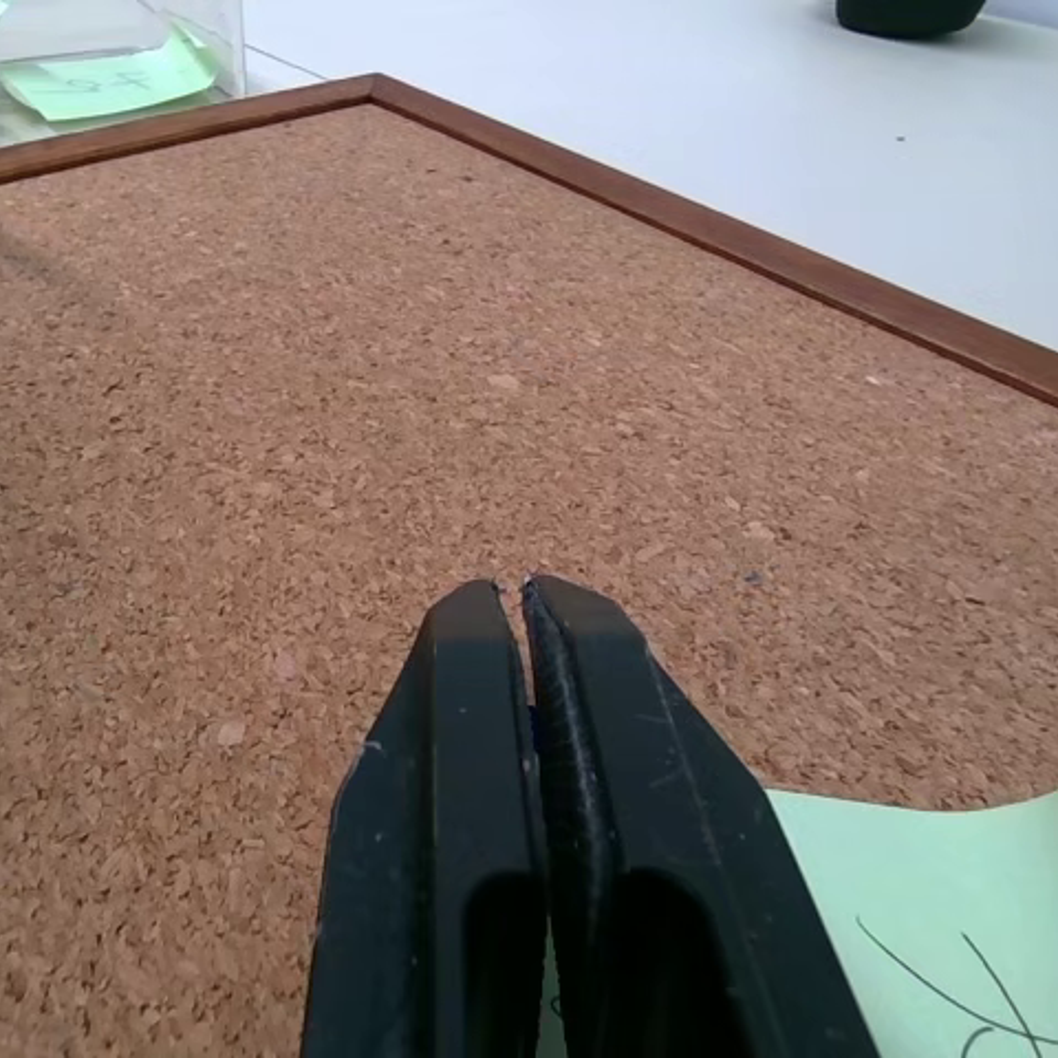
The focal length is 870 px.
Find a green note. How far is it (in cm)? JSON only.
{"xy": [71, 89], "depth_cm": 27.6}
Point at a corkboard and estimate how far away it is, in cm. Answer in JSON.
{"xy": [195, 408], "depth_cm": 15.2}
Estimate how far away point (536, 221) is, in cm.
22.0
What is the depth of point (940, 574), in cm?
13.2
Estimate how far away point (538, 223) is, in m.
0.22
